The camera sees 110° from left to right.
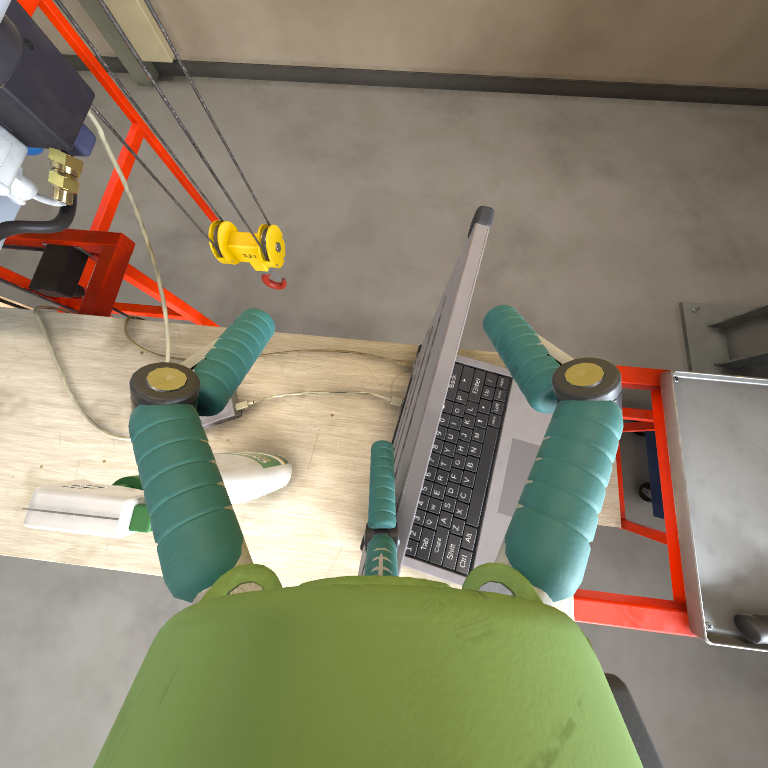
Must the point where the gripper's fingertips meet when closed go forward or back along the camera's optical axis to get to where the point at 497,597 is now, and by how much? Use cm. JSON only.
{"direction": "back", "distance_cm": 9.4}

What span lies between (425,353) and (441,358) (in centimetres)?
12.6

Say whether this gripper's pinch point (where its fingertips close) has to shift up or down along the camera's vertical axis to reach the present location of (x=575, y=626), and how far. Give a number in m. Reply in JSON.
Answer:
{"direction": "down", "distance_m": 0.041}

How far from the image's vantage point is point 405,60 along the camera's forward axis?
1.760 meters

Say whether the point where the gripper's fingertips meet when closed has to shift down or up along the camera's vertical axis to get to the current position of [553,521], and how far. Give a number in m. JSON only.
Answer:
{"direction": "down", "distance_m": 0.031}

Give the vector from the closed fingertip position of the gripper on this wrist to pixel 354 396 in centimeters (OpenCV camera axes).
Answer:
(-4.8, 2.6, 32.3)

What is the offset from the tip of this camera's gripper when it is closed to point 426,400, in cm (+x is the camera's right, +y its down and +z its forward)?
(2.6, 1.4, 2.5)

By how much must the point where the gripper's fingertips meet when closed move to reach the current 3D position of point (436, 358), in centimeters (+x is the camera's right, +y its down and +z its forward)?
(3.4, -1.1, 3.6)

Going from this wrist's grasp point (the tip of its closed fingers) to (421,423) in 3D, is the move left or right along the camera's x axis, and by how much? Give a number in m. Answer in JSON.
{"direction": "right", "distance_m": 0.023}

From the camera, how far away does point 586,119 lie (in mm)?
1792

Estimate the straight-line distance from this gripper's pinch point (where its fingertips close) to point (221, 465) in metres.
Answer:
0.266

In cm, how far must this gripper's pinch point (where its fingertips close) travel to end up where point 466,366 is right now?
33.8

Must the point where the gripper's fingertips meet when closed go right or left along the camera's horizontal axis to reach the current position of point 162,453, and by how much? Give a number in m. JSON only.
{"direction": "left", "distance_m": 0.046}

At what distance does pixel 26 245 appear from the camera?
58.1cm

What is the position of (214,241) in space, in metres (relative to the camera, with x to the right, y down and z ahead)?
(-0.625, -0.526, 0.993)

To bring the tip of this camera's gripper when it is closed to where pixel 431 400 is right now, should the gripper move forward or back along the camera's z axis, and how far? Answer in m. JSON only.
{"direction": "forward", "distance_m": 0.023}

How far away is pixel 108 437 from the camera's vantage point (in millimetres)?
446

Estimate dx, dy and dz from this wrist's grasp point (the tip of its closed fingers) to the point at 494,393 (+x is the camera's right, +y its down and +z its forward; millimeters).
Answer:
(176, 20, 295)

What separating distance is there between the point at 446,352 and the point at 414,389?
118 millimetres

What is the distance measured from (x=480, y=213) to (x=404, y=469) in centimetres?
17.3
